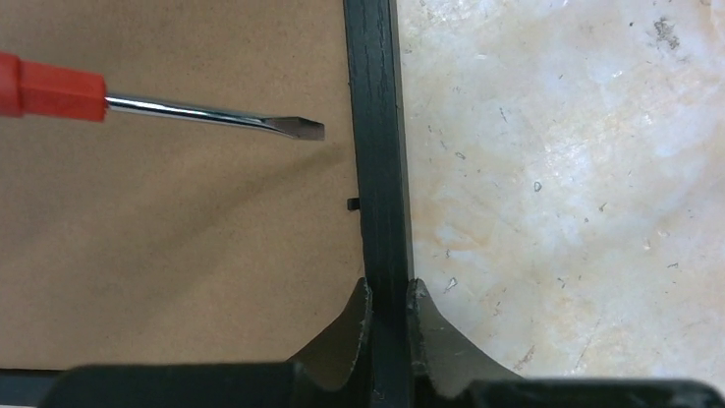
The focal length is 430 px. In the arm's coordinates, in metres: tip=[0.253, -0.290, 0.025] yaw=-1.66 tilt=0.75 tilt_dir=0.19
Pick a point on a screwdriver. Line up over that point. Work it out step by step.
Screwdriver: at (18, 87)
Where the gripper would land: (395, 289)
Error right in the image ≈ -0.064 m
Error up in the image ≈ 0.060 m
Image right, in the arm's axes = (cos(yaw), sin(yaw)) = (cos(-1.66), sin(-1.66)) = (-0.089, -0.996)
Image up, in the arm's axes = (-sin(yaw), cos(yaw)) = (0.996, -0.089)
Move = error right · image right + error up · image up = -0.064 · (-0.089, -0.996) + 0.060 · (0.996, -0.089) = (0.065, 0.058) m
Target = tip + move = (0.253, -0.290) + (0.065, 0.058) = (0.318, -0.232) m
Length of the move = √(0.065² + 0.058²) = 0.087 m
Lined up to begin with (within 0.02 m)? 0.087 ≥ 0.02, so no
